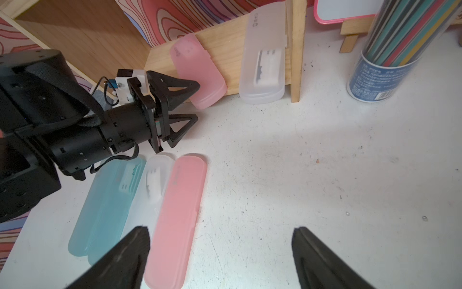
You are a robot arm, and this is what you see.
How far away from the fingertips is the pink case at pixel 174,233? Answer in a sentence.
It's 0.241 m.
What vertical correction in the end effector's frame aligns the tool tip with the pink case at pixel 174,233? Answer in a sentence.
It's 0.179 m down.
